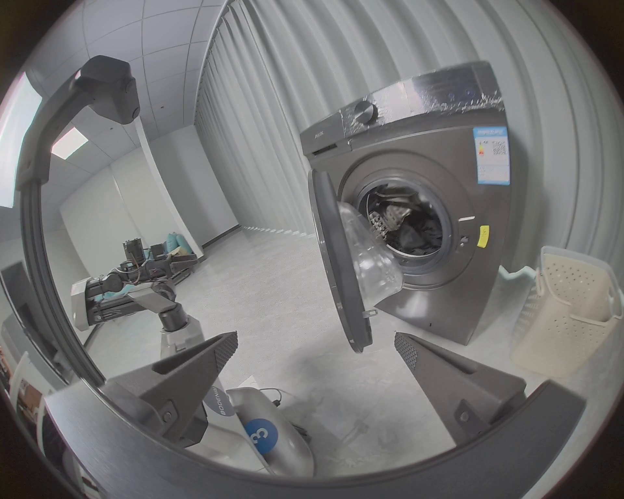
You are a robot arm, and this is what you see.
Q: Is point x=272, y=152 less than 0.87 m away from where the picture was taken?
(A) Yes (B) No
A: B
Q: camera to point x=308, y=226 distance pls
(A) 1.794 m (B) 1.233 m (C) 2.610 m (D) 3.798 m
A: A
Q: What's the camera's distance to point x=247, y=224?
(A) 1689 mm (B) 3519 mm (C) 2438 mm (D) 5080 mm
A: B
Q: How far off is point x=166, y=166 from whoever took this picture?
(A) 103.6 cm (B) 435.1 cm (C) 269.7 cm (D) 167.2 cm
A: C
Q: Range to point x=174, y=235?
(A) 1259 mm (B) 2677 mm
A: B
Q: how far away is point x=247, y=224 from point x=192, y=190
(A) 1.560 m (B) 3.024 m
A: A
